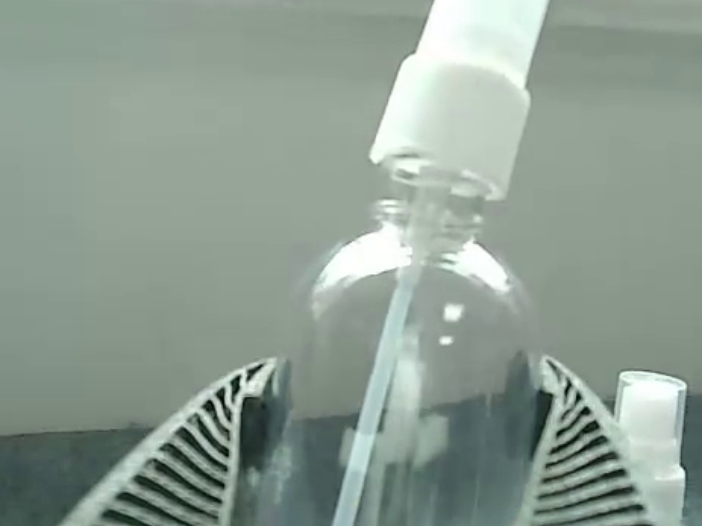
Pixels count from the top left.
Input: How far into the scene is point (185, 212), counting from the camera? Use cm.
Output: The depth is 37.8 centimetres.
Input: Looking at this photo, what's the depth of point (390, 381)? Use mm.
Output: I'd estimate 121 millimetres.
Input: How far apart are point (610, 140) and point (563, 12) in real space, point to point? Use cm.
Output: The distance is about 8.1 centimetres.
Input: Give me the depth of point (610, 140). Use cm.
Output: Looks like 39.4 centimetres.
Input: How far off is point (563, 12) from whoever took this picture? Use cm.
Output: It's about 36.0 centimetres away.
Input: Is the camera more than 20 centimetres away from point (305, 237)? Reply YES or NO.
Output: YES
